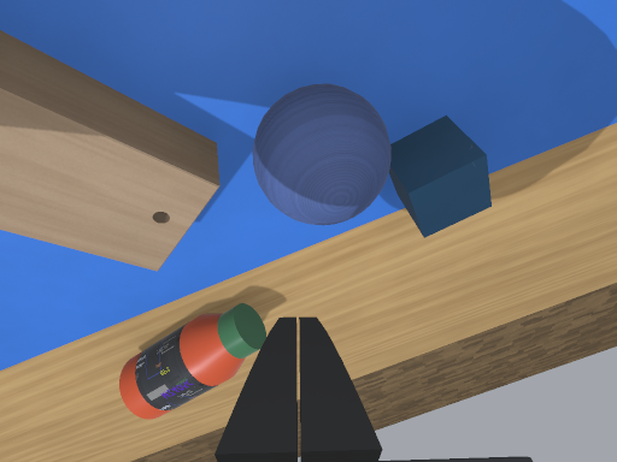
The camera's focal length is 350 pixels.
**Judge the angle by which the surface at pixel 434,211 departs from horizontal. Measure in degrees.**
~0 degrees

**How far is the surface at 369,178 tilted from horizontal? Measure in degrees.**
~27 degrees

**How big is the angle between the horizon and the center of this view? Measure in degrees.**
~43 degrees

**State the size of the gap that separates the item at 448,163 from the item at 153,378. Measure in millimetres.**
~114 millimetres

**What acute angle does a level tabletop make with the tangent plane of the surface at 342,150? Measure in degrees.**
~36 degrees

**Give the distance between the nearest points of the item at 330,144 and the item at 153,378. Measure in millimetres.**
~90 millimetres

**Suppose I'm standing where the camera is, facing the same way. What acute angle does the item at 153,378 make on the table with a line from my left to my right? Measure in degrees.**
~34 degrees

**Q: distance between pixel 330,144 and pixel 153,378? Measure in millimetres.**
~183 millimetres

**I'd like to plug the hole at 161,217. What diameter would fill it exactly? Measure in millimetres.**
~6 millimetres

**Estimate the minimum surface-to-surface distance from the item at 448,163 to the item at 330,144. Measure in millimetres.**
~14 millimetres

